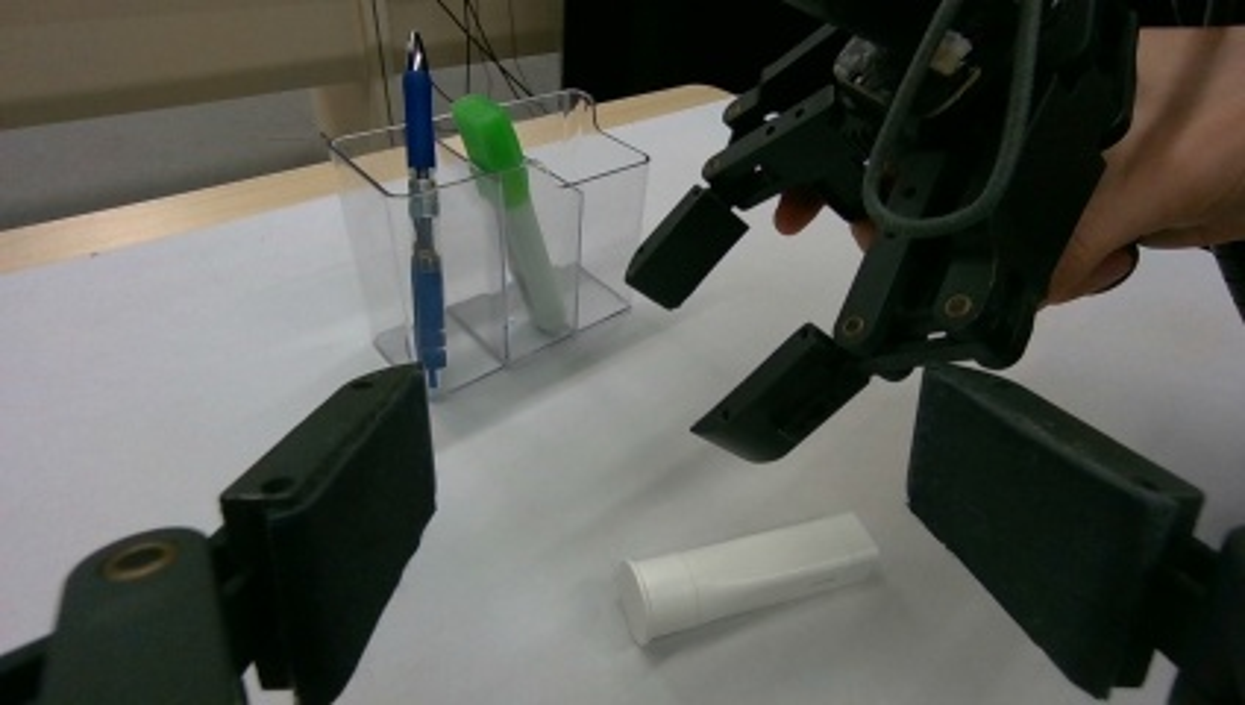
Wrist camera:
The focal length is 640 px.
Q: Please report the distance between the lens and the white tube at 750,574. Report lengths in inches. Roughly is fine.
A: ~8 in
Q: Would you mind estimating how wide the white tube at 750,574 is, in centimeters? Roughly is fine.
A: ~2 cm
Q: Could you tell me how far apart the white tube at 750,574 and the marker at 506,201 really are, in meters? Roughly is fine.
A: ~0.16 m
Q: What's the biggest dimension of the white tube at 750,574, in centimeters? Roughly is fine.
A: ~9 cm
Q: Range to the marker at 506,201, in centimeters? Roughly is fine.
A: ~25 cm
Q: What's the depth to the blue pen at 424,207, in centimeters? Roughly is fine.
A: ~23 cm
